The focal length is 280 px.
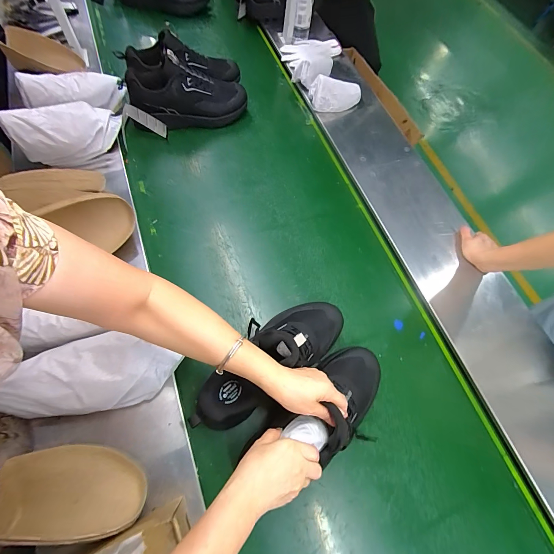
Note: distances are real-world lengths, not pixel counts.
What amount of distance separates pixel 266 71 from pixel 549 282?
1.351 m

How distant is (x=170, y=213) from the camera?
2.274 feet

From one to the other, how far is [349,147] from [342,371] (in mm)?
654

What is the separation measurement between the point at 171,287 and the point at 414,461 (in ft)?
1.805

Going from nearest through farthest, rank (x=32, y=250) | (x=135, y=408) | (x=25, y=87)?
1. (x=32, y=250)
2. (x=135, y=408)
3. (x=25, y=87)

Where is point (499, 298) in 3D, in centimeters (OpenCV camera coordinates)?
(53.7, 5.2, 67.5)

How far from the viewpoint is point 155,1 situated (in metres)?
1.006

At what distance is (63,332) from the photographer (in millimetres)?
437

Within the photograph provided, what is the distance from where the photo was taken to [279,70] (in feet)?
3.218

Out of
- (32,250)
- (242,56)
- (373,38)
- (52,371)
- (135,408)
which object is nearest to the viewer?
(32,250)

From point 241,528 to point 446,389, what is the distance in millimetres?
487

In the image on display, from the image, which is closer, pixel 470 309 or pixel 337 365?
pixel 337 365

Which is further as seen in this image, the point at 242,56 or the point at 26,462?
the point at 242,56

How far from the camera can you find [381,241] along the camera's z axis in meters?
0.713

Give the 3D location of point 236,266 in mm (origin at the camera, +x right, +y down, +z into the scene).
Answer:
(-94, -24, 655)

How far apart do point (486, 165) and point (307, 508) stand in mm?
2473

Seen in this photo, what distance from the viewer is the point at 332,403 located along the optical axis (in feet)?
1.303

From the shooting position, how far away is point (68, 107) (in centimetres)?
62.7

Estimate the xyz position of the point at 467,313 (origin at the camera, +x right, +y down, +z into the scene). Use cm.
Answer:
(44.4, 8.6, 65.0)

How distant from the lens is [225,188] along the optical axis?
748 mm

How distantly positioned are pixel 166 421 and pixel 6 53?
3.299ft

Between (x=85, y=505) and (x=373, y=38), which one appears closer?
(x=85, y=505)

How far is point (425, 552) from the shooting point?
48.8cm
